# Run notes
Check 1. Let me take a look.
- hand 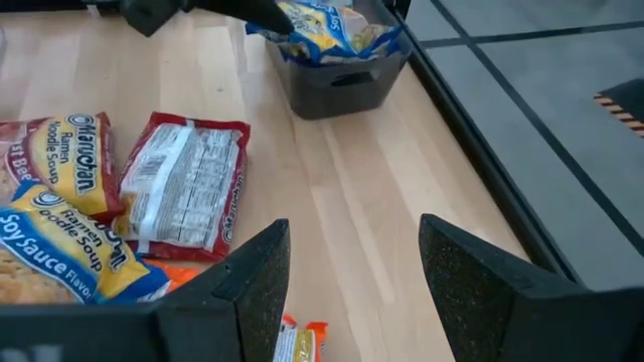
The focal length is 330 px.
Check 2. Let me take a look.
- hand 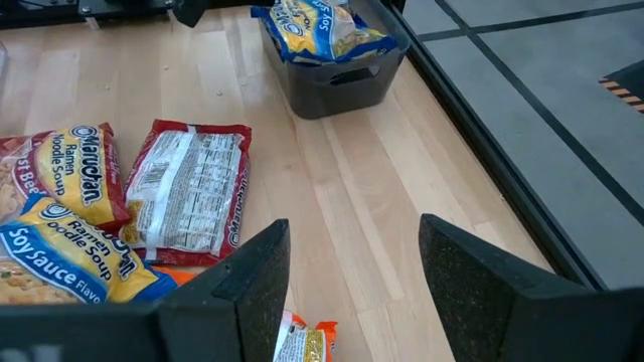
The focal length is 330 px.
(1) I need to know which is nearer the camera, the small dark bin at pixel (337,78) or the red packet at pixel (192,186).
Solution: The red packet
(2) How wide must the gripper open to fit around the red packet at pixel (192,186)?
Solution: 10.7 cm
